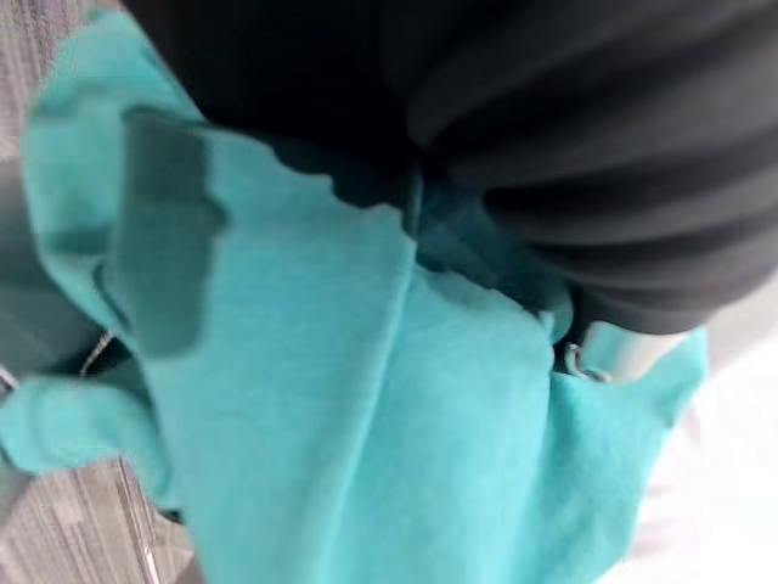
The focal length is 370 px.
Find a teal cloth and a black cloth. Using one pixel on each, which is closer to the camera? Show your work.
Teal cloth: pixel (349, 413), depth ≈ 8.0 cm
Black cloth: pixel (612, 127), depth ≈ 5.5 cm
Comparison: 5.5 < 8.0
Closer: black cloth
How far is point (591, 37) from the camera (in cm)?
4.8
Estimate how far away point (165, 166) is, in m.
0.083
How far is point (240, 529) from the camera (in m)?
0.076
